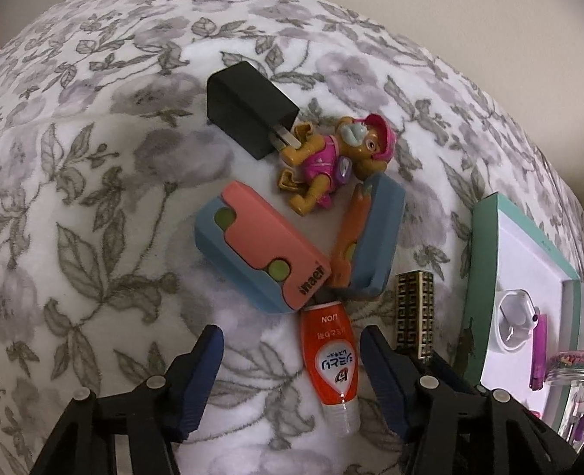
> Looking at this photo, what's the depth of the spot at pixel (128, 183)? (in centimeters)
About 14.0cm.
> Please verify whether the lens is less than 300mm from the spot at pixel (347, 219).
Yes.
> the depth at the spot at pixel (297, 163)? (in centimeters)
About 14.0cm.
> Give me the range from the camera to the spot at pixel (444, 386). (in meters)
About 0.066m.
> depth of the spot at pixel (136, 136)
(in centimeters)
About 14.9cm.
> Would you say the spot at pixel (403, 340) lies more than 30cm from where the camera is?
No.
